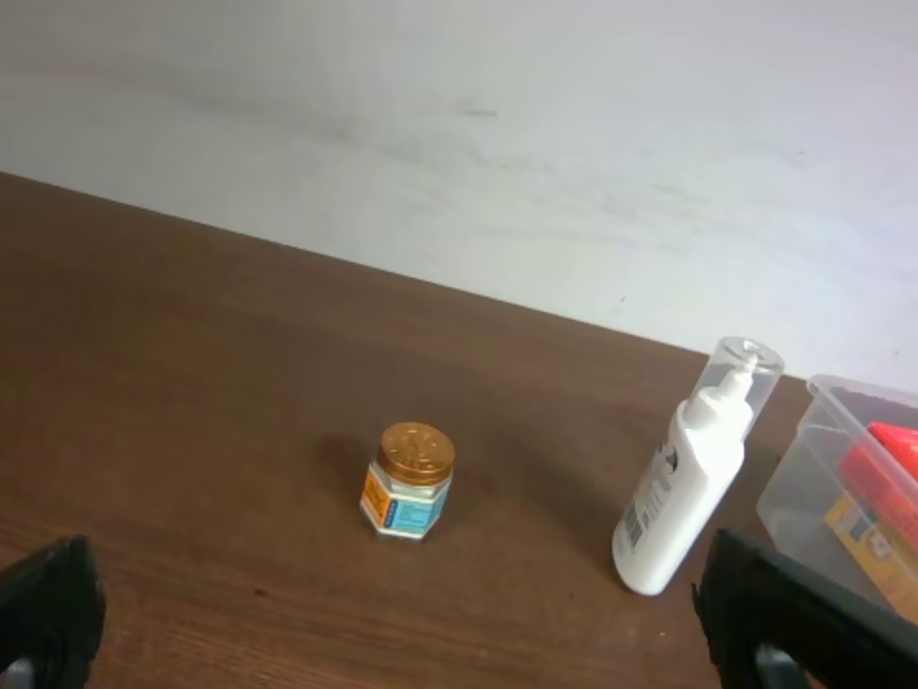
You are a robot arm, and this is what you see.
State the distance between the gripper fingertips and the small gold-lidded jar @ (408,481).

From the end effector fingertips to the small gold-lidded jar @ (408,481) it is 21.0 centimetres.

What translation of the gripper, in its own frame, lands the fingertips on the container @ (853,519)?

Using the gripper's own axes, the move from the fingertips to the container @ (853,519) is 23.9 centimetres right, 15.7 centimetres down and 18.5 centimetres forward.

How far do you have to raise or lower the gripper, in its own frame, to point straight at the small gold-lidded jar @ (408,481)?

For the arm to point straight at the small gold-lidded jar @ (408,481), its up/down shift in the gripper's own frame is 12.0 centimetres down.

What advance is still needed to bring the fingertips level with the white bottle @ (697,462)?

To be level with the white bottle @ (697,462), the gripper must still advance 15.9 centimetres.

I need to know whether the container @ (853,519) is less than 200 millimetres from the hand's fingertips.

No.

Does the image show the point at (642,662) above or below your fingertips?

The point at (642,662) appears below the fingertips in the image.

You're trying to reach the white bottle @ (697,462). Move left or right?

The white bottle @ (697,462) lies to the gripper's right.

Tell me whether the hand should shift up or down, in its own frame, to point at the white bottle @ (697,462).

In the tool frame, the vertical direction toward the white bottle @ (697,462) is down.

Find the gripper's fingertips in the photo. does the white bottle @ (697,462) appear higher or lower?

The white bottle @ (697,462) is higher in the photo.

